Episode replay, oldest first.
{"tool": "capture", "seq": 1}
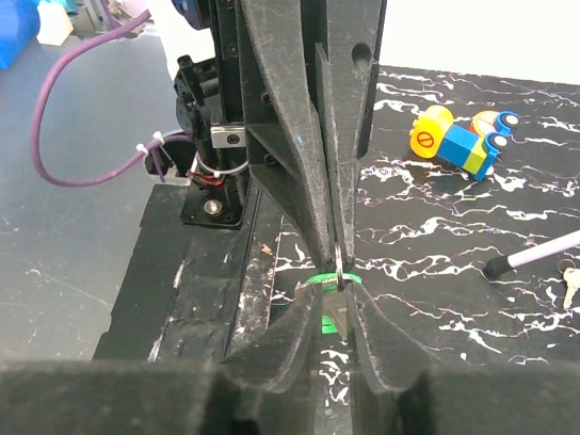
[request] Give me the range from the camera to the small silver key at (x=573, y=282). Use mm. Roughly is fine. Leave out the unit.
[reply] 467
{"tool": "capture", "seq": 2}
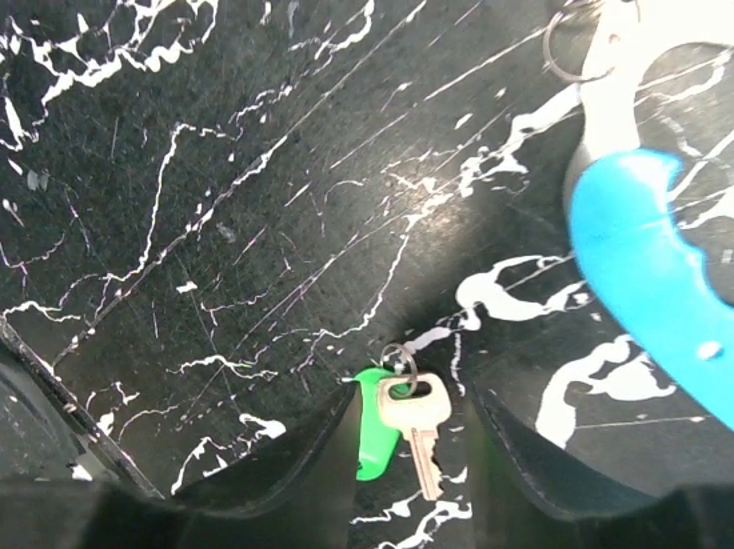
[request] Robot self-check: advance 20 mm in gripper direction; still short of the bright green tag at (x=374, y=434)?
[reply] No.
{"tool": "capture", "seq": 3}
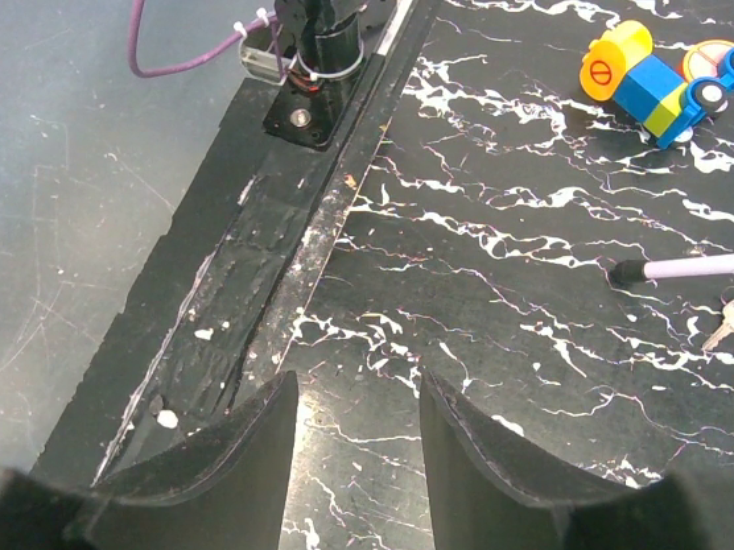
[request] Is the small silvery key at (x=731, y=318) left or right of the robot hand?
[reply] right
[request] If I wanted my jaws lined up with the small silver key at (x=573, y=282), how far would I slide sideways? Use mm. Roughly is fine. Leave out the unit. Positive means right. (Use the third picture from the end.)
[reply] +265
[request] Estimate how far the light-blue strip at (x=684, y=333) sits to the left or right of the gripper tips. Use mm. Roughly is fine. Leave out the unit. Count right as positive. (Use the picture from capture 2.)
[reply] +75
